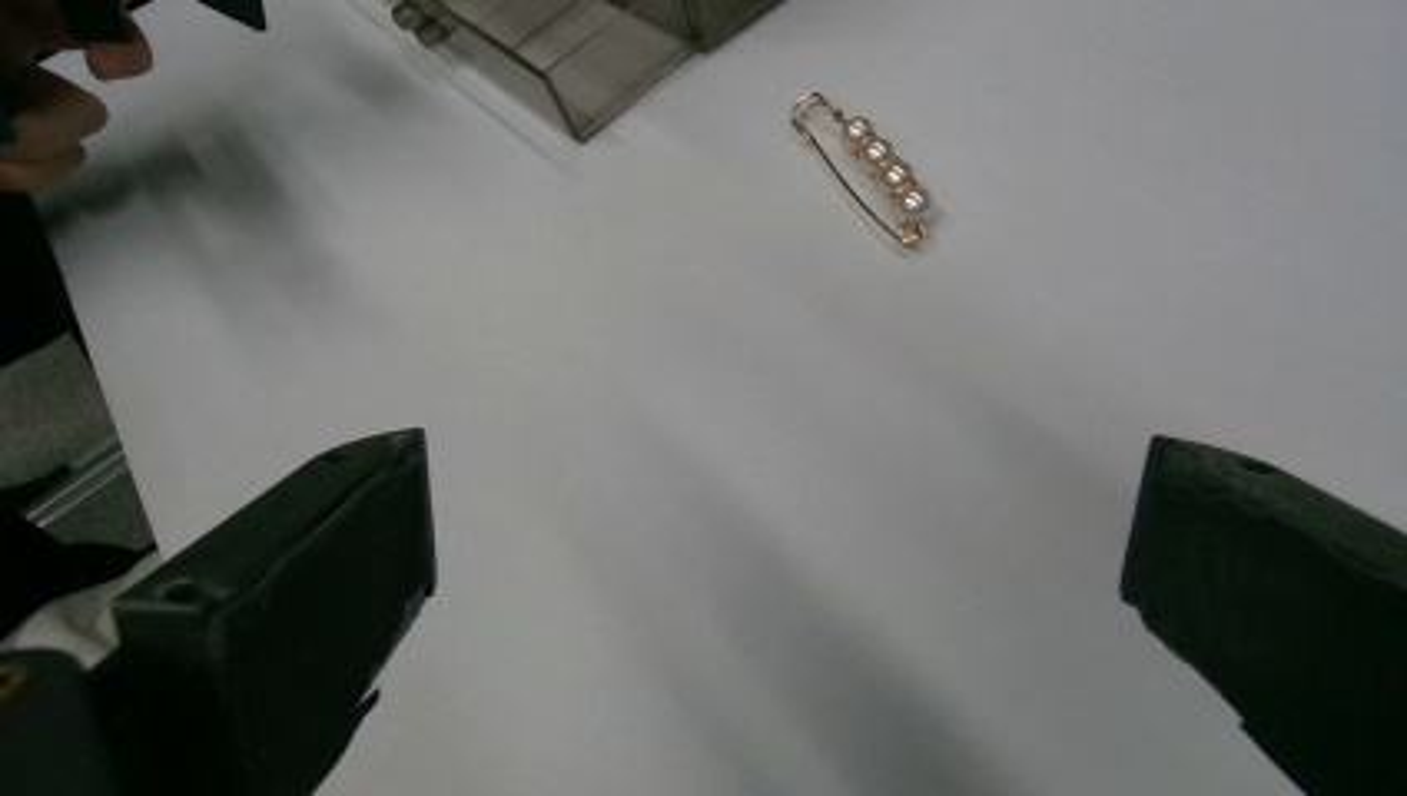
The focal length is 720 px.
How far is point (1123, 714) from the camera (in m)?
0.14
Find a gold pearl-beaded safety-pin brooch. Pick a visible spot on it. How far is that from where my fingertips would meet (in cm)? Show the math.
Where the fingertips would meet: at (759, 439), depth ≈ 11.2 cm
Gold pearl-beaded safety-pin brooch: at (890, 174), depth ≈ 22.2 cm
Ahead = object depth - fingertip depth = 22.2 - 11.2 = 11.0 cm
Right of the fingertips ≈ 4.9 cm
Down from the fingertips ≈ -7.6 cm
Distance = sqrt(ahead^2 + right^2 + down^2) = sqrt(11.0^2 + 4.9^2 + (-7.6)^2) = 14.2 cm
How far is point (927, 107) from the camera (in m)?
0.24
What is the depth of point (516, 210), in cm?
26.6
